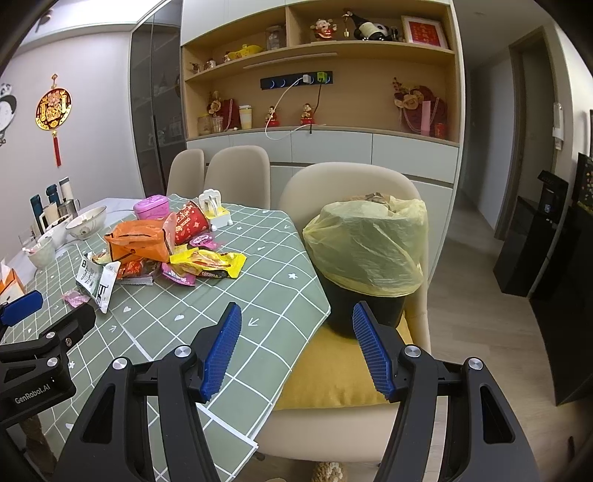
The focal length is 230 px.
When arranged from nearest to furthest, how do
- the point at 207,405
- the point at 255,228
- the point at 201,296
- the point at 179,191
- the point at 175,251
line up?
the point at 207,405
the point at 201,296
the point at 175,251
the point at 255,228
the point at 179,191

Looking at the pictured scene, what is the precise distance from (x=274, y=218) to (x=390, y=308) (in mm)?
328

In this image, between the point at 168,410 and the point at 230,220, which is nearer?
the point at 168,410

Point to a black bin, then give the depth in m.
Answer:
(346, 310), 0.463 m

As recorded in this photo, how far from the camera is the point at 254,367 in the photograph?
0.725ft

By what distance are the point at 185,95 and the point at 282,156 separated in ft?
2.996

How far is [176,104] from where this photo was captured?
4.147ft

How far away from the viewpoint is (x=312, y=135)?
3.419ft

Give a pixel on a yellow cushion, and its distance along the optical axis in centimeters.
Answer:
(334, 375), 42.2 centimeters

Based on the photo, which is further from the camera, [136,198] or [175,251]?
[136,198]

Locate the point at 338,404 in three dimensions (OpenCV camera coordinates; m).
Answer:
(0.089, 0.335, 0.408)

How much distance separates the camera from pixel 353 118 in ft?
3.810

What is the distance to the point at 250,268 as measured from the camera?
0.366 meters

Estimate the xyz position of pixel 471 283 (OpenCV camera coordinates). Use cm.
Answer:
(133.5, 26.0, 136.6)

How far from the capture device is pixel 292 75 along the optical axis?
3.705 ft

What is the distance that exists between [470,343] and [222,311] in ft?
4.418

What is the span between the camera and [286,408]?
0.408 meters

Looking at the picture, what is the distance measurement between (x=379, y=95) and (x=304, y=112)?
462mm

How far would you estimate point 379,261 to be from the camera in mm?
384

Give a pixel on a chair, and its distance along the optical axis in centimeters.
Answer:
(348, 185), 55.3 centimeters

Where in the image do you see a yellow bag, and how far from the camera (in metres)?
(366, 248), 0.381 metres
